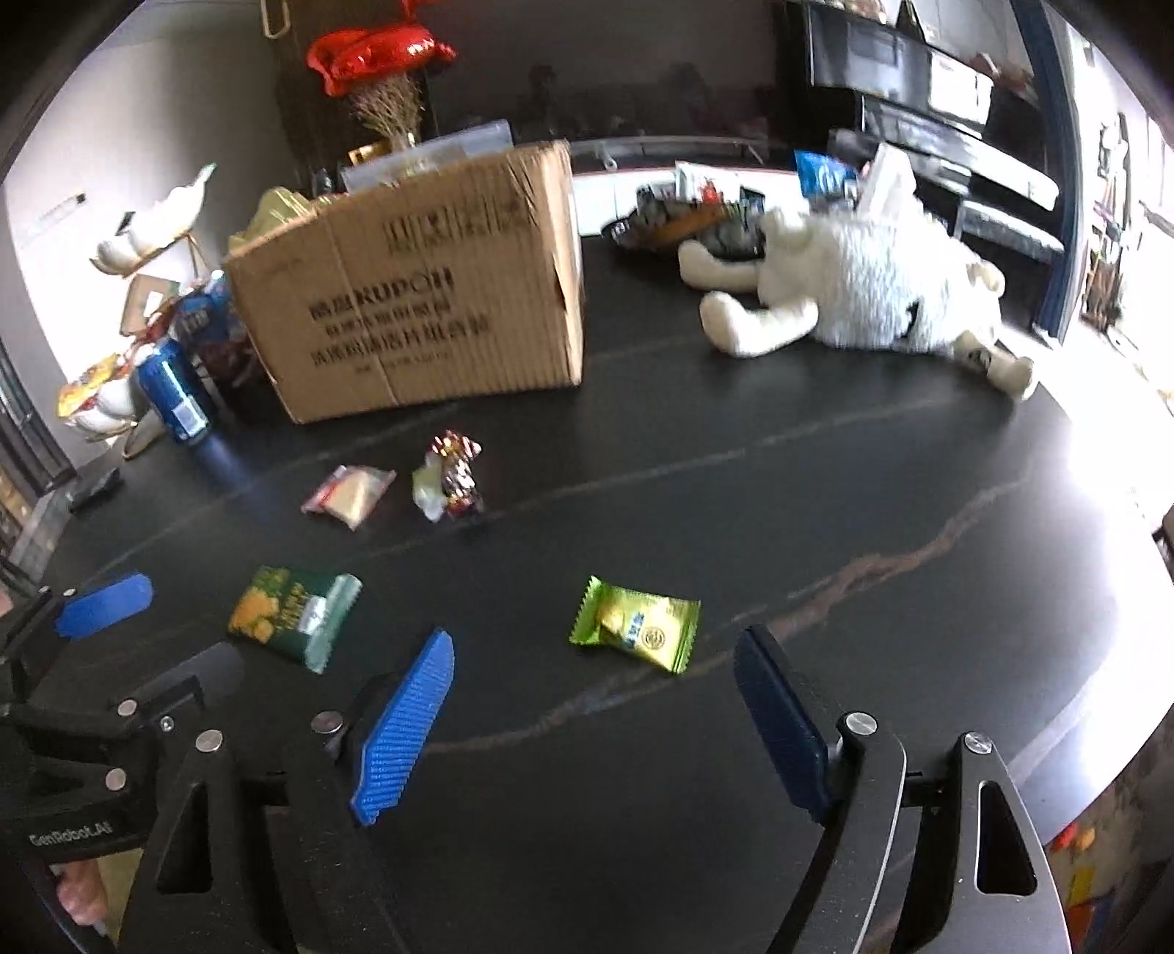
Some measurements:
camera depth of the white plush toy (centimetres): 25.6
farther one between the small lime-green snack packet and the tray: tray
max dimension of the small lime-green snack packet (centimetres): 5.0
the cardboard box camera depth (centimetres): 22.8
